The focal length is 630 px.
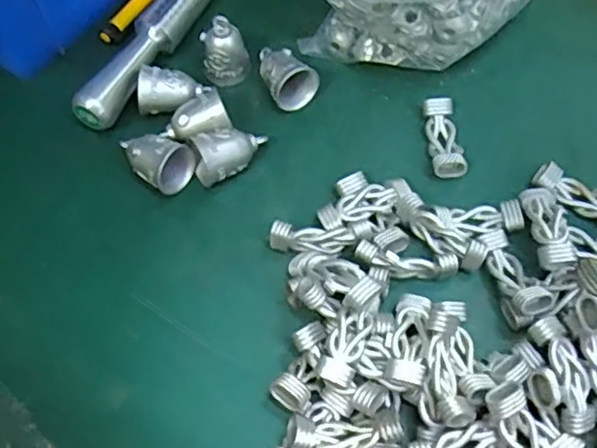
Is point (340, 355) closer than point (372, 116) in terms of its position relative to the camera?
Yes

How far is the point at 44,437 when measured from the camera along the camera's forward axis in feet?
0.856

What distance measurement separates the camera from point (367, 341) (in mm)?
260

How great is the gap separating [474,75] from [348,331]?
167 millimetres

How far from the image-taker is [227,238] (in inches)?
11.90

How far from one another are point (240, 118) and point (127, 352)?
13.1cm

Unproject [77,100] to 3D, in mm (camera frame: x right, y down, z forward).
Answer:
(-108, -61, 311)

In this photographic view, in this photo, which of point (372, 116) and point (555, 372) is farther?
point (372, 116)

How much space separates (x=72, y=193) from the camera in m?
0.311

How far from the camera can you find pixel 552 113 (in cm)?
33.2

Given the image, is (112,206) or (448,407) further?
(112,206)

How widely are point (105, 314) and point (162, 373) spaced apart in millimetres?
39

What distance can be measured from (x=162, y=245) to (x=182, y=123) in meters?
0.060

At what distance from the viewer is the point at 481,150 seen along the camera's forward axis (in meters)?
0.320

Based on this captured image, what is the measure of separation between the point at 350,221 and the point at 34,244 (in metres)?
0.150

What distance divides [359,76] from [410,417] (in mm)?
180

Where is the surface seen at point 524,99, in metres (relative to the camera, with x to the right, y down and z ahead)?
(0.120, -0.066, 0.334)

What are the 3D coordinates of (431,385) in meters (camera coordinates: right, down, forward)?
(0.052, 0.063, 0.249)

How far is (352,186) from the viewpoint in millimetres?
301

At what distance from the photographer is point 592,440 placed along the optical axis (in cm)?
25.6

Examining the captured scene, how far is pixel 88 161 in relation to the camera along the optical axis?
1.043ft

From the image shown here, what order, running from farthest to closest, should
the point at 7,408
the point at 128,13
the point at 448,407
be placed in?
the point at 128,13
the point at 7,408
the point at 448,407

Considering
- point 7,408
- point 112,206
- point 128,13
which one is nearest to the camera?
point 7,408
